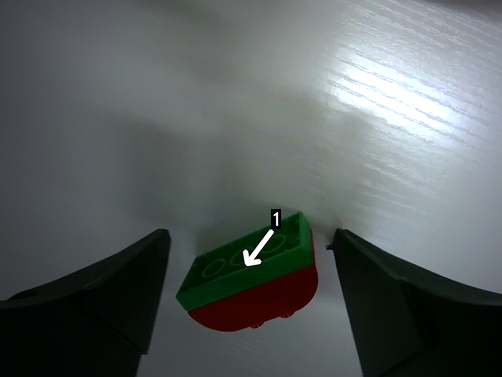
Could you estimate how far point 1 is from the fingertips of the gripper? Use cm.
2.0 cm

